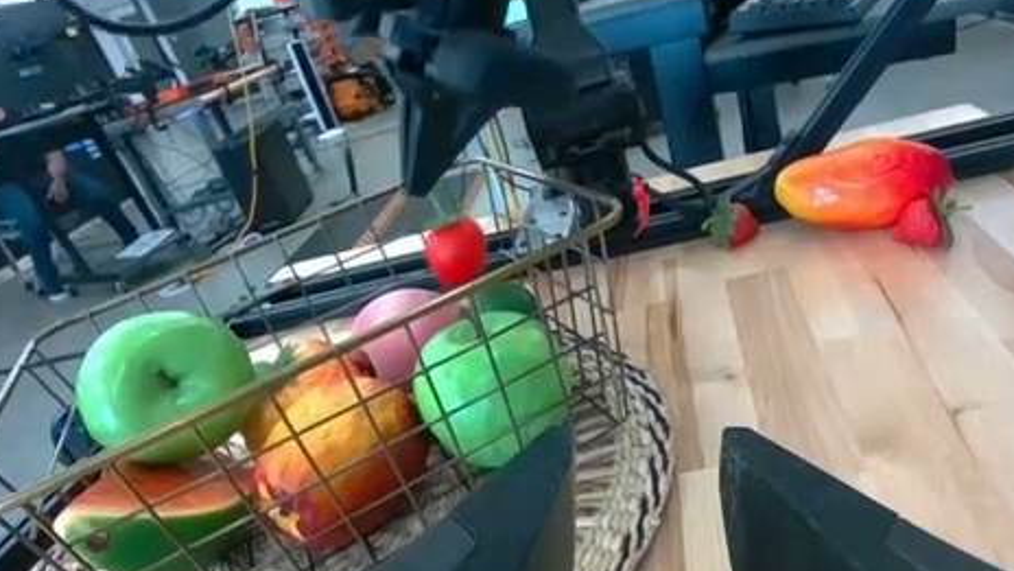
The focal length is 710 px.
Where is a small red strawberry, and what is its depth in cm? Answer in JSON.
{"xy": [733, 226], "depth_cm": 54.6}
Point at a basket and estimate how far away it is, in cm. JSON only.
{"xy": [285, 502], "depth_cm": 32.5}
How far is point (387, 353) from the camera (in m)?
0.389
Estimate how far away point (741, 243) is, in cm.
55.9
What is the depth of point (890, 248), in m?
0.491
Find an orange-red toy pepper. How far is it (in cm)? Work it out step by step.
Position in the image: (849, 187)
Edge pixels: (783, 206), (948, 165)
Size in pixels = sqrt((948 - 783)^2 + (206 - 165)^2) = 170 px
Physical size ≈ 11.5 cm
Distance = focal length * physical size / size in pixels = 710 * 11.5 / 170 = 48.0 cm
